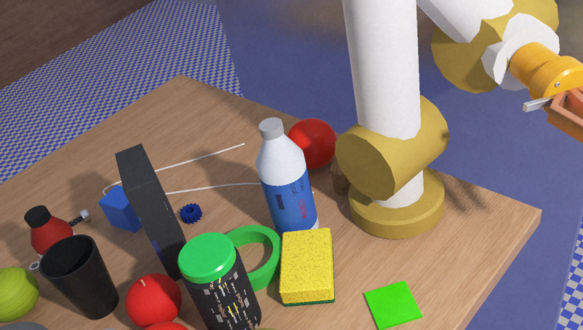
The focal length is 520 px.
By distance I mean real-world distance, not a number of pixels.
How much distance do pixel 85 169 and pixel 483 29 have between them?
745mm

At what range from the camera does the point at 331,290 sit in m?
0.633

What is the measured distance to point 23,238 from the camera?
85.8 cm

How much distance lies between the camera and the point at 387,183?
25.20 inches

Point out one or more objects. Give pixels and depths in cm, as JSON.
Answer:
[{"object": "box", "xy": [151, 207], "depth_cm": 64.1}, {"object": "jar", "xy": [218, 283], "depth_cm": 55.6}, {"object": "bottle", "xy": [284, 180], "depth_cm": 66.3}, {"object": "bolt", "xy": [81, 218], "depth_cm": 84.8}]

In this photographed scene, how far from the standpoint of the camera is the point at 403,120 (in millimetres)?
614

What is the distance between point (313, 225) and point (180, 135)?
1.296 feet

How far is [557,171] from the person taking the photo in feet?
2.765

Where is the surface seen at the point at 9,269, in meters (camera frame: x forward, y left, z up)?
(0.712, 0.387, -0.143)

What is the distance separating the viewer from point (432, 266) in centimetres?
66.2

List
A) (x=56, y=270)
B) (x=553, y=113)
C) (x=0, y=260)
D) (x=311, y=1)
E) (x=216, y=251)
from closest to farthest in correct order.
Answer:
1. (x=553, y=113)
2. (x=216, y=251)
3. (x=56, y=270)
4. (x=0, y=260)
5. (x=311, y=1)

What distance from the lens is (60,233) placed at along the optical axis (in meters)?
0.695

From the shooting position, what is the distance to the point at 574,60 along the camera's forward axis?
20.20 inches

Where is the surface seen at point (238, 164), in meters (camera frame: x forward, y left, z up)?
(0.902, 0.092, 0.001)

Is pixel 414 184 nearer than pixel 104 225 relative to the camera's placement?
Yes

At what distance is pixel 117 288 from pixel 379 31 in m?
0.501

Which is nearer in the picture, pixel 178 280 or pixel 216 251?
pixel 216 251

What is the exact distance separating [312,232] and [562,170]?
1.439 ft
